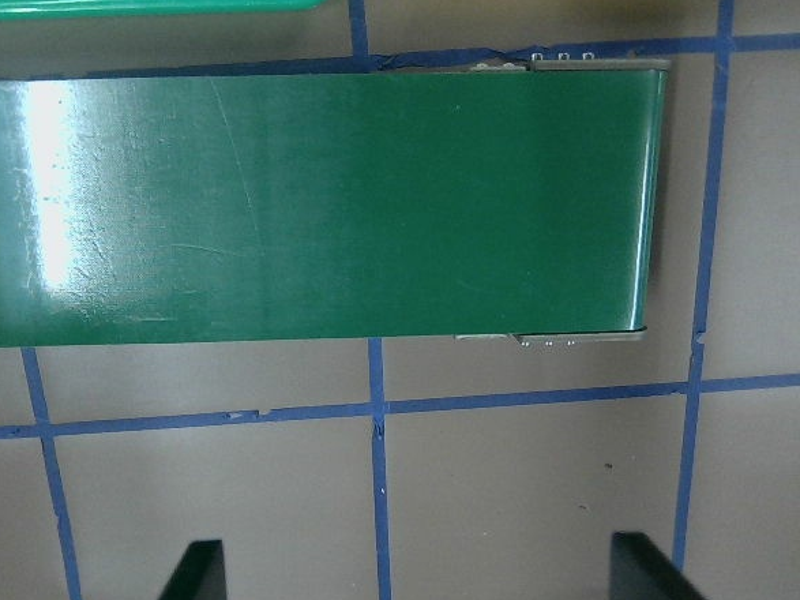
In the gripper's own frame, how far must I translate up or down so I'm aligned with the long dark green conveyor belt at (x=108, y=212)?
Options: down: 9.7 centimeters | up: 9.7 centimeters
up: 9.7 centimeters
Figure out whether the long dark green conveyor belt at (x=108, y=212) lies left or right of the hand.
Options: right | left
left
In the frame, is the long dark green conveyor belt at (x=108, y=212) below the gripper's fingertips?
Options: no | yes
no
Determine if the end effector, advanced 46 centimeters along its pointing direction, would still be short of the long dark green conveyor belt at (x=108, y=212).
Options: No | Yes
No
